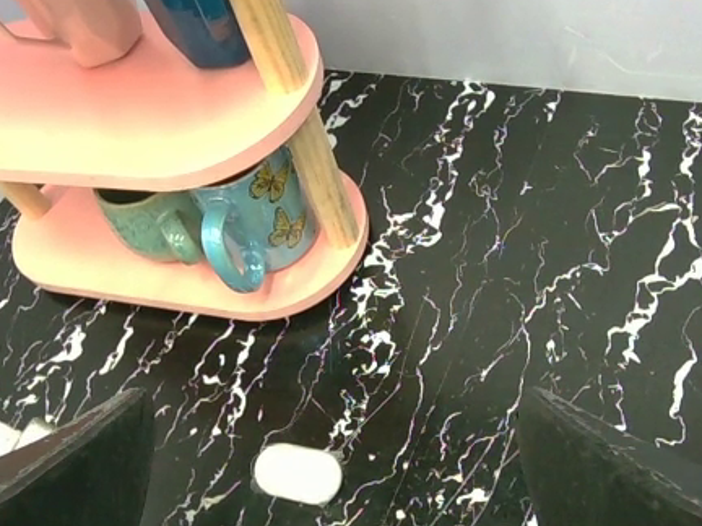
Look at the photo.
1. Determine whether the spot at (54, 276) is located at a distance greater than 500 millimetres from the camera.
yes
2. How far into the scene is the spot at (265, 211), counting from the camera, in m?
0.499 metres
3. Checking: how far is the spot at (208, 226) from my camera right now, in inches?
18.5 inches
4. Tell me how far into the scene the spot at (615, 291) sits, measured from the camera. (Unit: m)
0.505 metres
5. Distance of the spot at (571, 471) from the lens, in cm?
11.2 centimetres
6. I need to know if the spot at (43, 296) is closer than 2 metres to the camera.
yes
